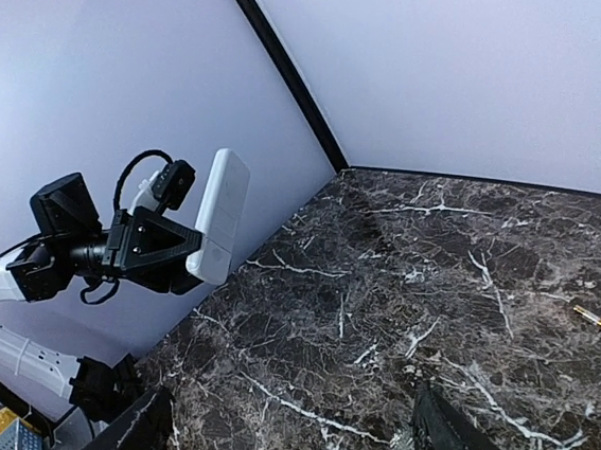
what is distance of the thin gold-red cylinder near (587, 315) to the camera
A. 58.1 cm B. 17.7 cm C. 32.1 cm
C
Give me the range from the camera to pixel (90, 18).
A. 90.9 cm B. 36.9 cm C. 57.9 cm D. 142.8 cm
C
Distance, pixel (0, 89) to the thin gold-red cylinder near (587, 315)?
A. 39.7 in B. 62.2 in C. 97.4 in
A
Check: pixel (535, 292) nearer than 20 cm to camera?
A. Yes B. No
B
